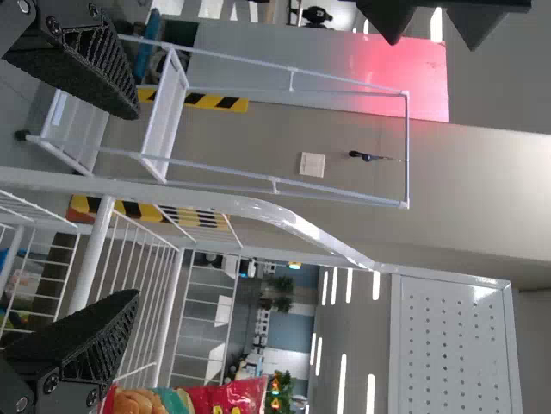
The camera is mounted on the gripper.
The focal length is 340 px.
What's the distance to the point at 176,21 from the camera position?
205 centimeters
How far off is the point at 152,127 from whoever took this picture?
141 centimeters
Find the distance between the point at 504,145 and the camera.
171 centimeters
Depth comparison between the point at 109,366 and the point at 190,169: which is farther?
The point at 190,169
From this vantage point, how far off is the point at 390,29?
143 centimeters
